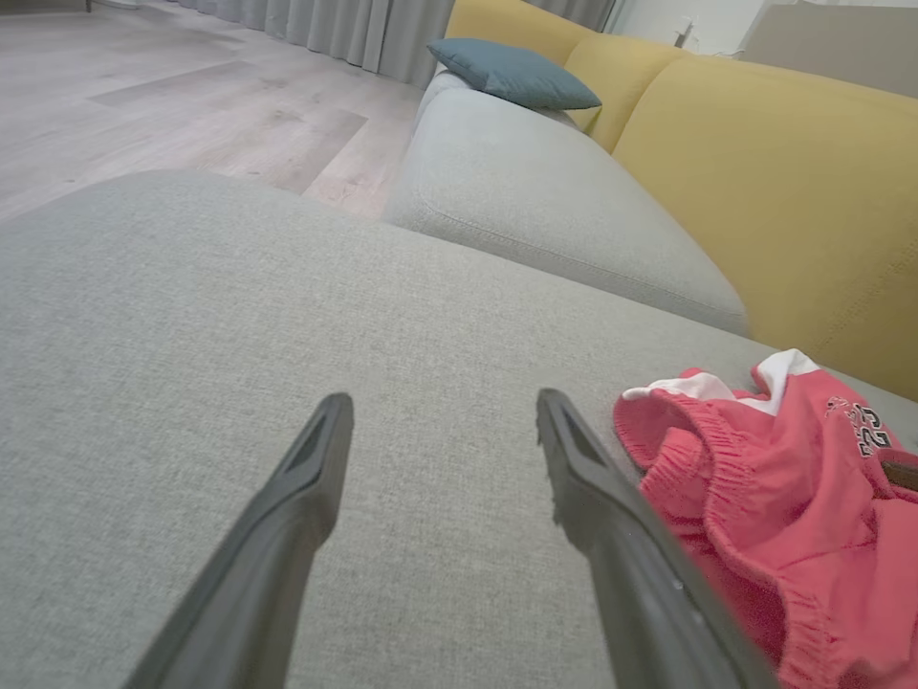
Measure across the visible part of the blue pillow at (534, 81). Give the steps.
True size: about 64.9 cm
Edge pixels: (430, 44), (600, 105)
Size in pixels = sqrt((600 - 430)^2 + (105 - 44)^2) = 181 px
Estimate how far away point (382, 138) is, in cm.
200.1
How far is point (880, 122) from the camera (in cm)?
63.3
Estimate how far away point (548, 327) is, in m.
0.341
